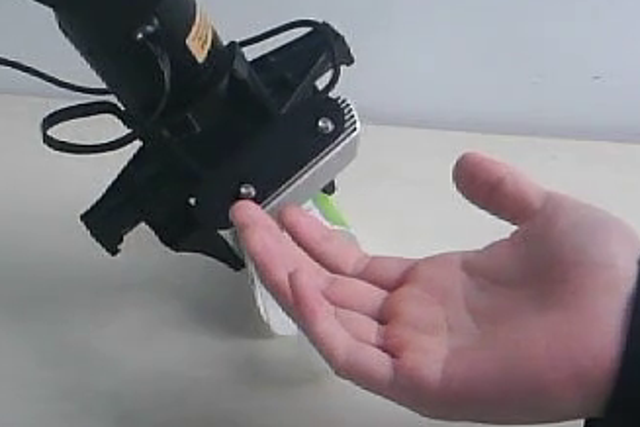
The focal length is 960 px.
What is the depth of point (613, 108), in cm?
72.5
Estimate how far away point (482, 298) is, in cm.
35.5
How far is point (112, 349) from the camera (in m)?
0.558
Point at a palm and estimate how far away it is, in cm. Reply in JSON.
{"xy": [503, 333], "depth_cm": 33.9}
